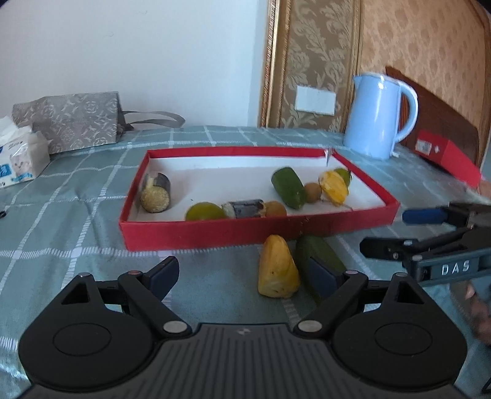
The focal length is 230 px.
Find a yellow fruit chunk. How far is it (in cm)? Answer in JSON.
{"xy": [278, 273], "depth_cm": 15.3}
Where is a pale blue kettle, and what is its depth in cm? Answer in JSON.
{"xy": [372, 133], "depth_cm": 52.5}
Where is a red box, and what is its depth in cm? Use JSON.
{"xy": [433, 147], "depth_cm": 58.3}
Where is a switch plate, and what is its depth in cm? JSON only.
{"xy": [312, 100], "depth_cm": 74.3}
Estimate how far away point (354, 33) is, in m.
0.635
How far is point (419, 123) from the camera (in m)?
0.881
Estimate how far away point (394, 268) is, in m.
0.192
